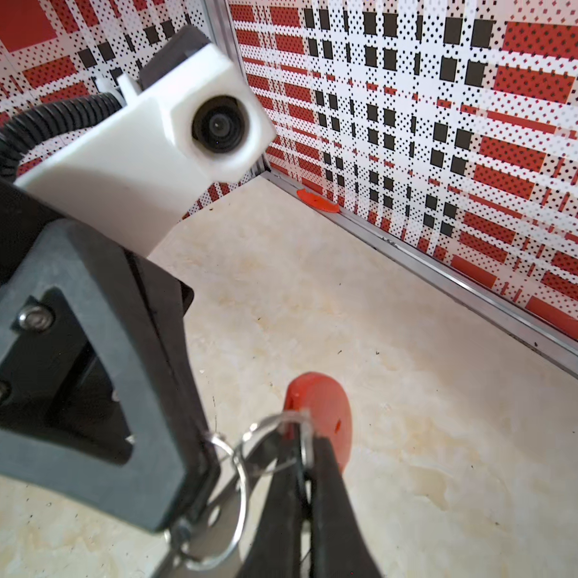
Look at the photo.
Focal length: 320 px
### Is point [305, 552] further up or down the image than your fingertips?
down

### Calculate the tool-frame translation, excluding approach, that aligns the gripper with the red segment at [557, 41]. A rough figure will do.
22 centimetres to the right, then 14 centimetres up

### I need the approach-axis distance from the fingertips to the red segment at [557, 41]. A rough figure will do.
27 centimetres

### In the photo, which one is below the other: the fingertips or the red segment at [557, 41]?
the fingertips

